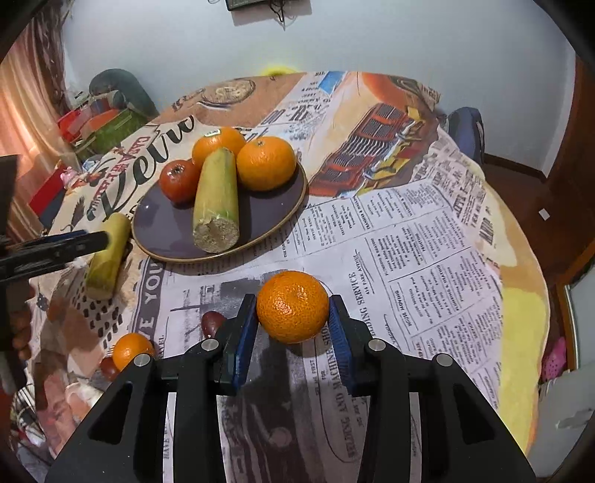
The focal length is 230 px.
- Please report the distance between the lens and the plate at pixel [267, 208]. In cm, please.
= 21.7
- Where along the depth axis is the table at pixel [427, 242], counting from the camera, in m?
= 0.171
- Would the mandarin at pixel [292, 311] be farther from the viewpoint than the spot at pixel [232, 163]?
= No.
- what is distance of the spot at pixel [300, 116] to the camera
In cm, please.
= 34.0
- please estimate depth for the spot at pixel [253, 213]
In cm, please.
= 21.7
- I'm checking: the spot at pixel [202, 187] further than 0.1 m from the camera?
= Yes.
